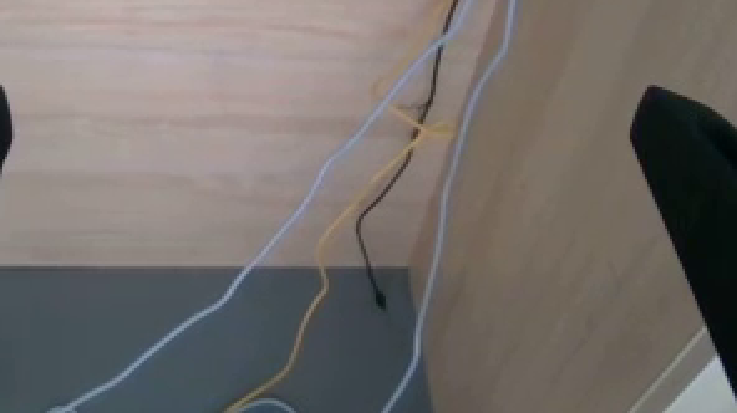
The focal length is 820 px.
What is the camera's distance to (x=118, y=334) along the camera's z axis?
1.21 metres

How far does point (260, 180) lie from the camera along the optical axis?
115.5 centimetres

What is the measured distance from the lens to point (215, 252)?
127.6 centimetres

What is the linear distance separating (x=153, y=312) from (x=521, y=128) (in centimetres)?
62.7

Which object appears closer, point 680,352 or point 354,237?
point 680,352

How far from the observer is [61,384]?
1.15 m

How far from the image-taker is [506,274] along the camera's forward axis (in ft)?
3.13

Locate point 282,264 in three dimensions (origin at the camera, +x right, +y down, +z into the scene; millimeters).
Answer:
(-133, 91, 1305)

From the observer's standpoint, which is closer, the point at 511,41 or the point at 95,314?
the point at 511,41

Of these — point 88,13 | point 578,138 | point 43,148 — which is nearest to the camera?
point 578,138

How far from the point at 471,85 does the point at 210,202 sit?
0.41 meters

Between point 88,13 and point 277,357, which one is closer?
point 88,13

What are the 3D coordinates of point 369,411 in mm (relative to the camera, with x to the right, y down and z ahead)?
(-1, 284, 1201)

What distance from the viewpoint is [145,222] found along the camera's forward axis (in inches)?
47.43

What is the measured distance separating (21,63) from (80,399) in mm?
476

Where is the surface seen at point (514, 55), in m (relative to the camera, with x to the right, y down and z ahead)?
(0.154, -0.161, 0.914)

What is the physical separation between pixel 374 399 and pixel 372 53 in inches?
19.60

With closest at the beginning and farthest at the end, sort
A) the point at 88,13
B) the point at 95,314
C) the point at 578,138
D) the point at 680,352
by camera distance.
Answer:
the point at 680,352, the point at 578,138, the point at 88,13, the point at 95,314

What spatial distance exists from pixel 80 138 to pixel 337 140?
13.19 inches

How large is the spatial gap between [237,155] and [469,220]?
0.31 meters

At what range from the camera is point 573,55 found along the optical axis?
78.7 cm

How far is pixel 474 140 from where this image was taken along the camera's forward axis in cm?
104.3

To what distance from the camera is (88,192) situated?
1.14m
